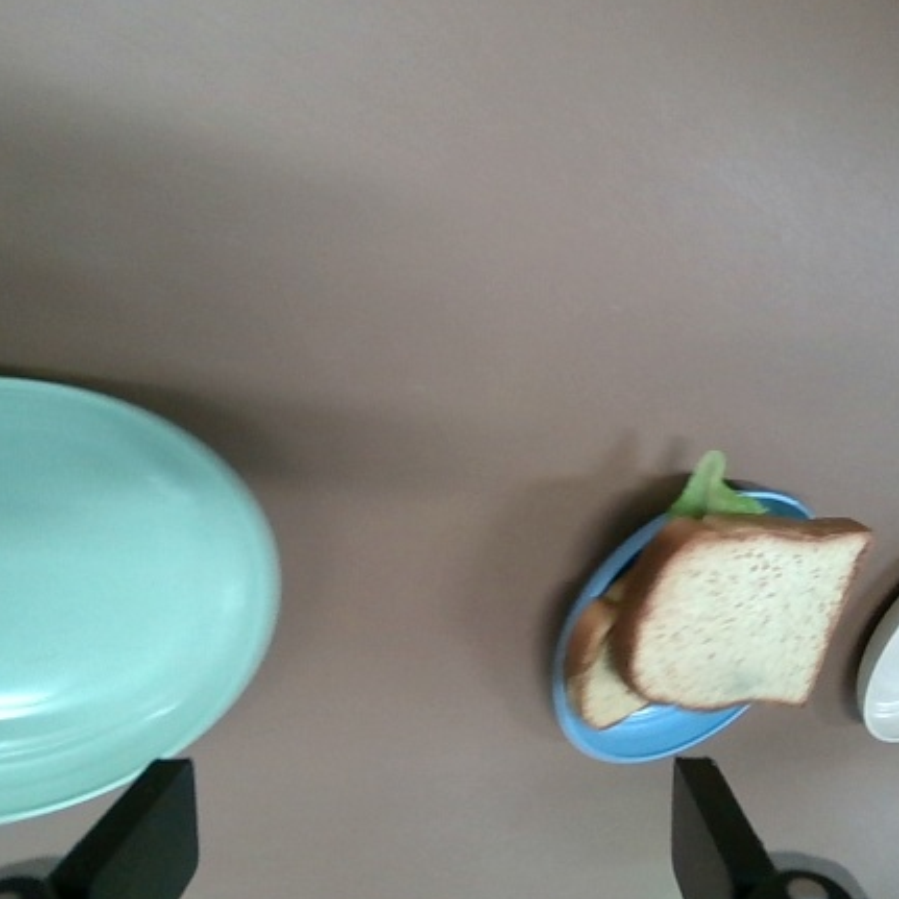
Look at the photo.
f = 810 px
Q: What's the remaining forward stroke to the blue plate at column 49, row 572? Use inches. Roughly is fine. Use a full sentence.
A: Counting only the direction the gripper points, the blue plate at column 49, row 572 is ahead of the jaw tips by 6in.
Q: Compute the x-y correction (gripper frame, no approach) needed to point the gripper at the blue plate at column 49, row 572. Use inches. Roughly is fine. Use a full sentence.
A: Lining up the fingers on the blue plate at column 49, row 572 means moving them 6in left and 0in up.
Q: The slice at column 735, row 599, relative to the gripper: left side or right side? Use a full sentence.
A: The slice at column 735, row 599 is positioned to the gripper's right.
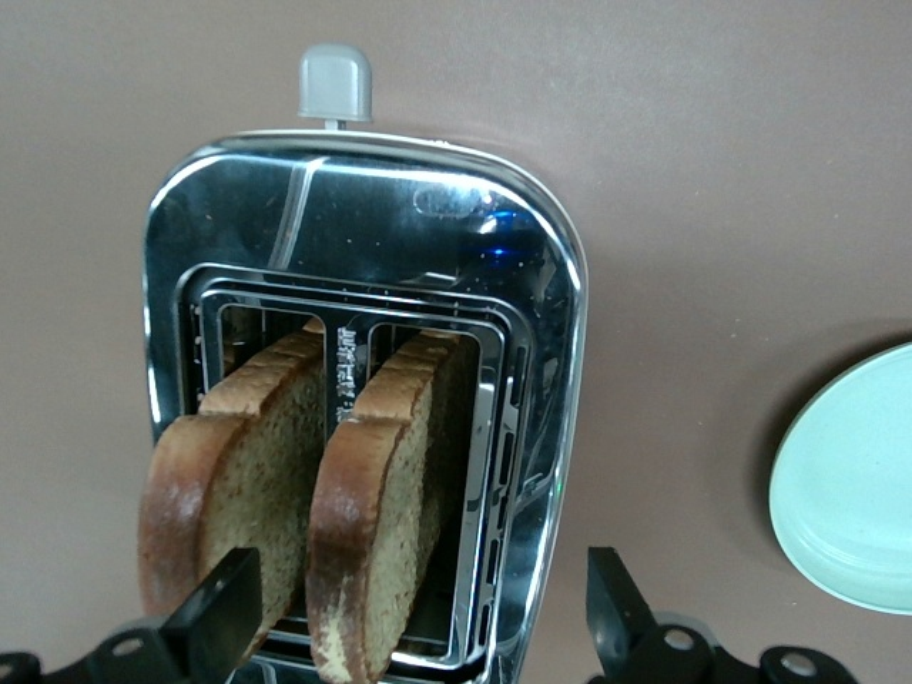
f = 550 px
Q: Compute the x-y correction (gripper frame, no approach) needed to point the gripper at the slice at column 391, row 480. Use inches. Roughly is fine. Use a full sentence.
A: Lining up the fingers on the slice at column 391, row 480 means moving them 0in left and 1in up.
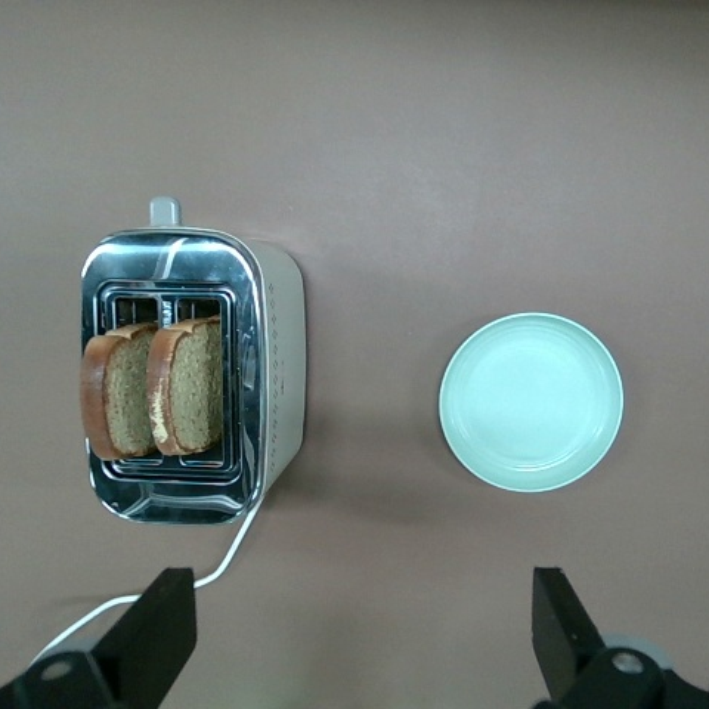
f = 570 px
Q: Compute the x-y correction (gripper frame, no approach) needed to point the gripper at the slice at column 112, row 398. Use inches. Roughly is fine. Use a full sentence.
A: Lining up the fingers on the slice at column 112, row 398 means moving them 8in left and 0in up.
